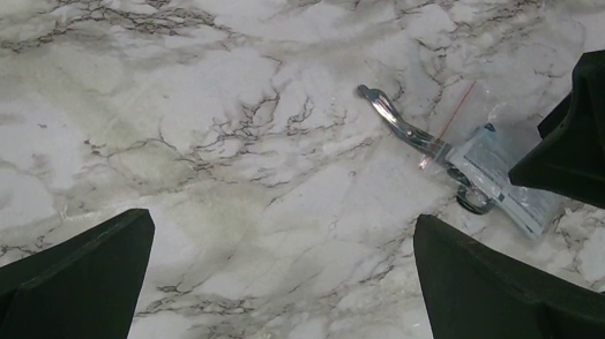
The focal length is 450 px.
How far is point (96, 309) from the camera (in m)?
0.11
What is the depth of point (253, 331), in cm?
33.3
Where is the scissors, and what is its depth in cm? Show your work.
Location: (470, 197)
Edge pixels: (376, 89), (488, 211)
Apparent size = sqrt((488 - 376)**2 + (211 - 89)**2) = 166 px
Actual size ~ 13.7 cm
Distance from the camera = focal length * actual size / apparent size = 450 * 13.7 / 166 = 37.1 cm
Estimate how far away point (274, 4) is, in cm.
36.6
